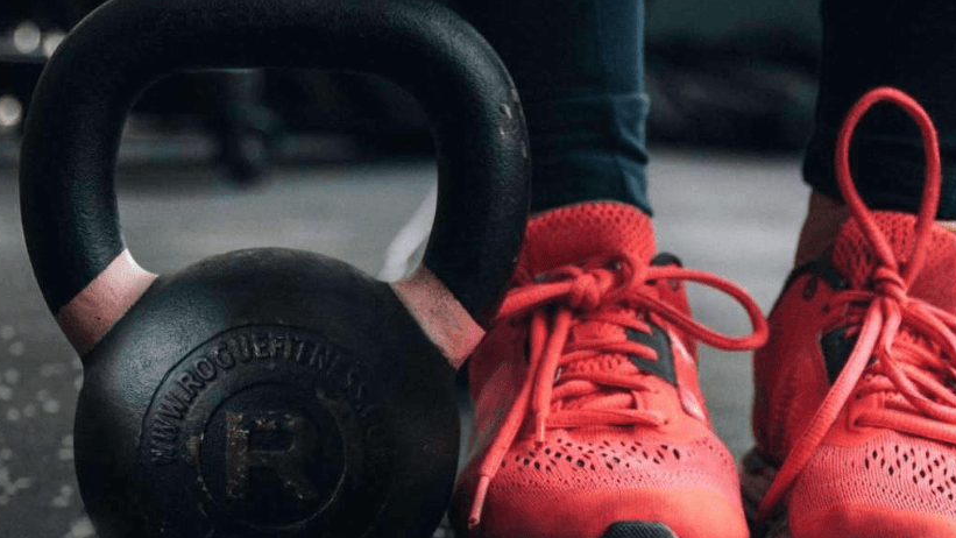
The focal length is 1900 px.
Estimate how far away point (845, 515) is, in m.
0.709
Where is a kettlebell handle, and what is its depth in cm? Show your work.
Position in the image: (299, 42)
Edges: (28, 118), (526, 136)
Size in the image = √((526 - 28)² + (136 - 118)²) = 498 px
Real size ≈ 17.3 cm
Distance = focal length · real size / size in the image = 1900 · 17.3 / 498 = 66.0 cm
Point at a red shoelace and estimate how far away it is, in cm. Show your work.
Position in the image: (900, 339)
Edges: (882, 86), (912, 433)
Size in the image = √((912 - 882)² + (433 - 86)²) = 348 px
Real size ≈ 14.0 cm
Distance = focal length · real size / size in the image = 1900 · 14.0 / 348 = 76.4 cm
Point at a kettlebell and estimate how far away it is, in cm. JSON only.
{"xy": [267, 341], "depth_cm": 66.6}
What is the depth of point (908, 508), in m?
0.707
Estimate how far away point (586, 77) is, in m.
0.812
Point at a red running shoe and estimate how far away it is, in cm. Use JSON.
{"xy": [897, 431], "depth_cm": 74.5}
